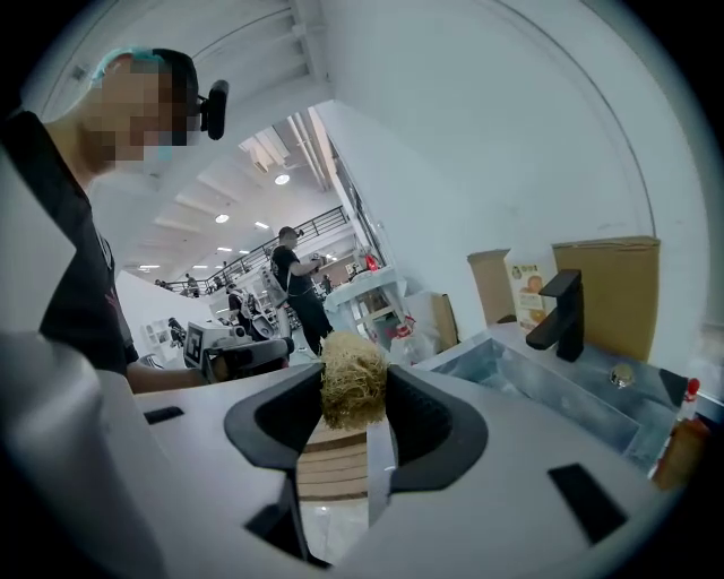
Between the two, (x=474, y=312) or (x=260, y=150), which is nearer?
(x=474, y=312)

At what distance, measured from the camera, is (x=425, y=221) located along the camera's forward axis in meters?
0.88

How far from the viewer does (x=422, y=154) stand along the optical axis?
600 millimetres

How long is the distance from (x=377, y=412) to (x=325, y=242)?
6645 millimetres

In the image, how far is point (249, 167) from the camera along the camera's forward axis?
155.73 inches

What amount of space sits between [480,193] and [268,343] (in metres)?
0.65

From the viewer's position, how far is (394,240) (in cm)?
172.3

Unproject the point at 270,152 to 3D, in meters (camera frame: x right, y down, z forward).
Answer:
(-2.478, -3.756, 3.835)

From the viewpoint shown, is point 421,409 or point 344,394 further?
point 344,394

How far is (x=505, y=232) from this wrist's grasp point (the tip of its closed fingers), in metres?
0.56

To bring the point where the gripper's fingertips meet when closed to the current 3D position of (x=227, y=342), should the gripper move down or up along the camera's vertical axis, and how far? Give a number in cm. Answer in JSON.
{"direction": "down", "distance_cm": 3.7}

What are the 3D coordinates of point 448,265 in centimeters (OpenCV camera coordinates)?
(46.8, -9.9, 82.4)

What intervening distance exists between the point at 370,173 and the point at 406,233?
72.1cm

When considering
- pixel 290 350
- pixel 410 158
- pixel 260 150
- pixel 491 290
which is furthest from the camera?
pixel 260 150

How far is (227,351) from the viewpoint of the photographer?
0.606 feet

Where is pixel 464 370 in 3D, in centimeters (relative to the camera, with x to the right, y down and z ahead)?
(29.3, 23.8, 40.0)

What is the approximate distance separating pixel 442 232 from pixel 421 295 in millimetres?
556

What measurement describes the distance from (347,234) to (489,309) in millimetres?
6189

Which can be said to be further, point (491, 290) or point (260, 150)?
point (260, 150)

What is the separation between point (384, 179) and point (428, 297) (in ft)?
3.13

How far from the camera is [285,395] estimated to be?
0.221 feet

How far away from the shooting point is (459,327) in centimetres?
95.8

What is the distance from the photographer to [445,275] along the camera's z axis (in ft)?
2.98

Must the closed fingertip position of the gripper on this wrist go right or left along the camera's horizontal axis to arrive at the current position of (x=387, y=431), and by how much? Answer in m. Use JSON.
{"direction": "right", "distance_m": 0.065}

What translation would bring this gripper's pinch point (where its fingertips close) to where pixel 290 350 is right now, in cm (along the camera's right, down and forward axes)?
(-8.9, 4.0, 11.7)

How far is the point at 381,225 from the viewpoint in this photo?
1931 millimetres

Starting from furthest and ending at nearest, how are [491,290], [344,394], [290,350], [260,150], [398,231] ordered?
[260,150] > [398,231] > [491,290] > [290,350] > [344,394]
